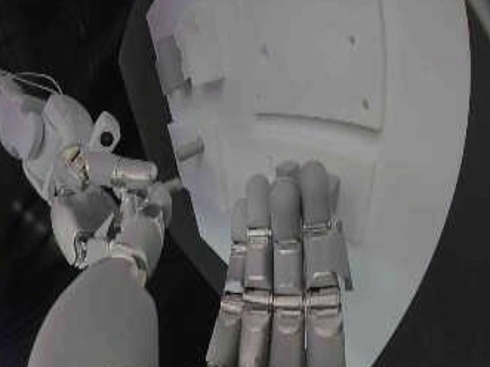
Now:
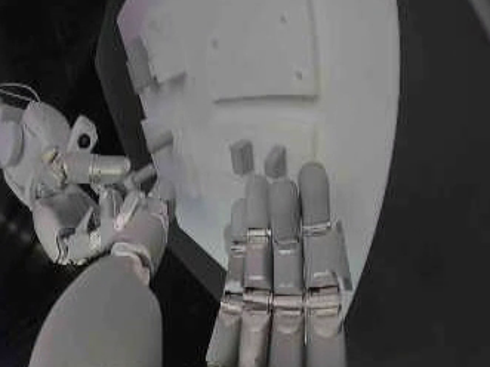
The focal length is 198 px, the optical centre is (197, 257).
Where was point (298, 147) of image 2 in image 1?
[354, 178]
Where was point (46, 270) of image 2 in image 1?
[58, 262]
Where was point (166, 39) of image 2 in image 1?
[204, 40]
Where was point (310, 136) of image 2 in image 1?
[368, 172]
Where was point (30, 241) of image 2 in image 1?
[45, 233]
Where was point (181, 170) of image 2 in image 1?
[210, 181]
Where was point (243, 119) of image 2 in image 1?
[291, 138]
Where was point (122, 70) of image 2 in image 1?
[149, 69]
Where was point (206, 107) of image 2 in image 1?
[246, 119]
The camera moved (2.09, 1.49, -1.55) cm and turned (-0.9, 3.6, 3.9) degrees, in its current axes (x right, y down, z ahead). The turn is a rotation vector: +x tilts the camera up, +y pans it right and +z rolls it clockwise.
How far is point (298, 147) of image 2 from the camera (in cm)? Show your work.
In image 1: (354, 178)
Lens distortion: too large to triangulate
Estimated depth ~ 12.5 cm
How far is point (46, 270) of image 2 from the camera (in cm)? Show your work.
In image 1: (58, 262)
Lens distortion: too large to triangulate
Estimated depth ~ 125.4 cm
